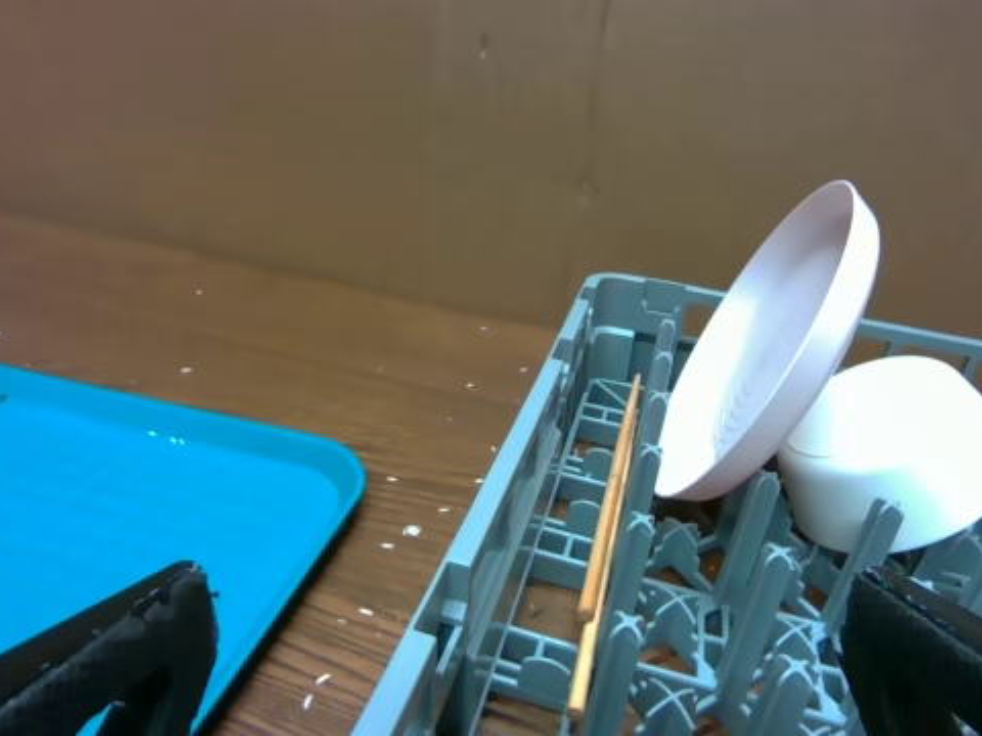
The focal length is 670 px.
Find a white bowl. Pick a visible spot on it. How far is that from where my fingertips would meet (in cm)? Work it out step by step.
Where the fingertips would meet: pixel (527, 609), depth ≈ 9.5 cm
White bowl: pixel (905, 440), depth ≈ 31.0 cm
Forward = object depth - fingertip depth = 31.0 - 9.5 = 21.5 cm
Right of the fingertips ≈ 17.7 cm
Down from the fingertips ≈ 0.0 cm
Total distance = √(forward² + right² + down²) = √(21.5² + 17.7² + 0.0²) = 27.8 cm
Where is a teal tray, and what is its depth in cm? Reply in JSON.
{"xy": [64, 483], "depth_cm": 37.3}
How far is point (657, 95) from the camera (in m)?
0.547
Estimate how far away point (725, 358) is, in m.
0.413
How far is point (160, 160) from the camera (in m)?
0.713
